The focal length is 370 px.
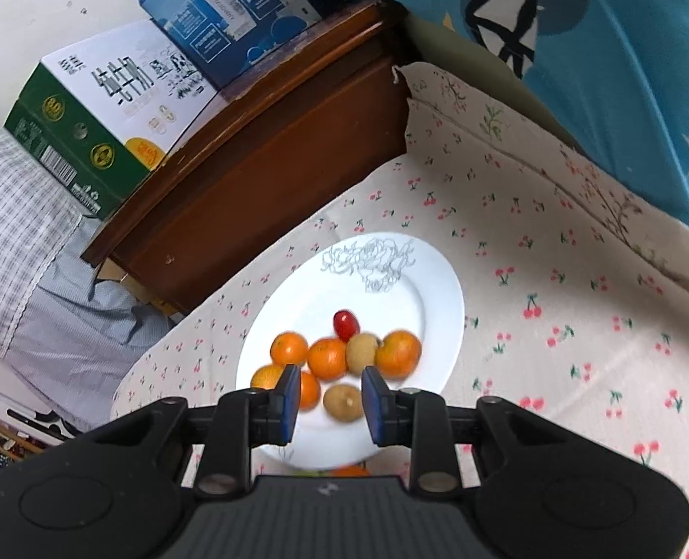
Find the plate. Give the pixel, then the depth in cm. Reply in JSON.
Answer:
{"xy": [432, 291], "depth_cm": 26.2}

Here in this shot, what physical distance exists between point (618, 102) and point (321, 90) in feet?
0.984

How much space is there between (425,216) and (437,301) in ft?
0.344

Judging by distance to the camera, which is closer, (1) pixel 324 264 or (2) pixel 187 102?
(1) pixel 324 264

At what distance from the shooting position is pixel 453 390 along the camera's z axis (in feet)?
0.716

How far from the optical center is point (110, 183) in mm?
358

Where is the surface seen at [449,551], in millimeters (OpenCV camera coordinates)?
(15, 38, 40)

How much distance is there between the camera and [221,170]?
0.386 metres

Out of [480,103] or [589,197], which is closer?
[589,197]

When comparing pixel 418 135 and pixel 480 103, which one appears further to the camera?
pixel 418 135

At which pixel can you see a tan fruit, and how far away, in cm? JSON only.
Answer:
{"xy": [342, 403], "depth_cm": 22.9}

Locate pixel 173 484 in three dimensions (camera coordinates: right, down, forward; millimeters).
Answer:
(-29, 35, 52)

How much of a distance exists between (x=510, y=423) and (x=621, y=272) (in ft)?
0.545

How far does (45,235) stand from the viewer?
54.3cm

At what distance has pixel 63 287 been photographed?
547 millimetres

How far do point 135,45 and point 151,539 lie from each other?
0.593 metres

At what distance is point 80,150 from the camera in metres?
0.323

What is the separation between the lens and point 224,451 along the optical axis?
0.066 metres

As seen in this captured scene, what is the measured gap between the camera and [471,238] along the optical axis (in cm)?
28.4
